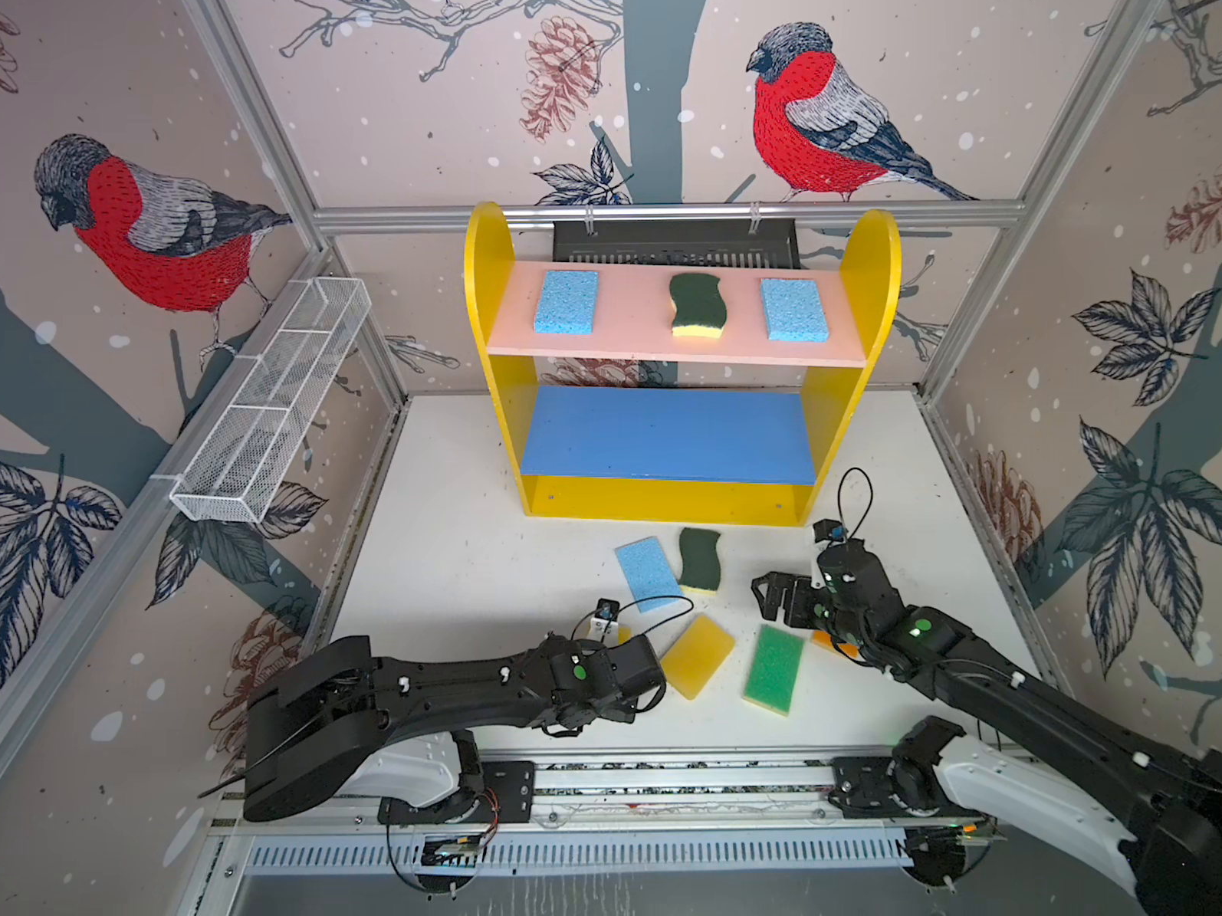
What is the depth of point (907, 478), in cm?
108.2
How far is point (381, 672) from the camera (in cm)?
46.0
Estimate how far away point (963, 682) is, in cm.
53.8
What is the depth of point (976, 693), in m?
0.53
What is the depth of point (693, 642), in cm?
87.2
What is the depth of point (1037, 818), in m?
0.53
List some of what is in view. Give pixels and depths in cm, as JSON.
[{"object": "yellow shelf unit", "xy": [698, 452], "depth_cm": 95.0}, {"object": "aluminium base rail", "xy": [550, 788], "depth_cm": 76.2}]
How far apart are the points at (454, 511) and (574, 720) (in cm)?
55.4
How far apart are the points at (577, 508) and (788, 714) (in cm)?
48.0
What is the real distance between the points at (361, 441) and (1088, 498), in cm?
130.6
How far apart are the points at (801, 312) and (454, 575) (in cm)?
70.6
